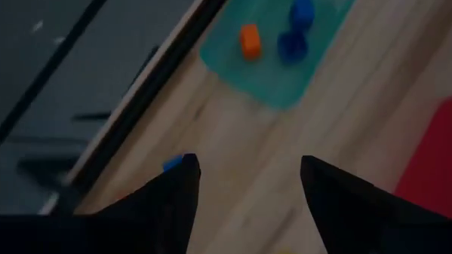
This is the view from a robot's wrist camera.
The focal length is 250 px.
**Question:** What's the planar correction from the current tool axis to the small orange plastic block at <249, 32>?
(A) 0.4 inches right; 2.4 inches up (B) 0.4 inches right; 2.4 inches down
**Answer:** (A)

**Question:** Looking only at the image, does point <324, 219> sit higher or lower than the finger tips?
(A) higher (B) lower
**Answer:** (B)

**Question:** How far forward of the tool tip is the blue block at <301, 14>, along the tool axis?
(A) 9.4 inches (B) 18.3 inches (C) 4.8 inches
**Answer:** (A)

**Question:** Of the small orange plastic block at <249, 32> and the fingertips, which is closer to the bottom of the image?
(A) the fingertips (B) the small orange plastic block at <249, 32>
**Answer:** (A)

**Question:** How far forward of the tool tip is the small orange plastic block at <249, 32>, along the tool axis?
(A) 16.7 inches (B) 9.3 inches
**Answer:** (B)

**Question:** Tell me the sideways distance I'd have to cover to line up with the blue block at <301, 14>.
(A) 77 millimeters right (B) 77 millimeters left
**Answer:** (A)

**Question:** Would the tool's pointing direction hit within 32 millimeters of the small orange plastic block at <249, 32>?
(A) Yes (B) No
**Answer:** (B)

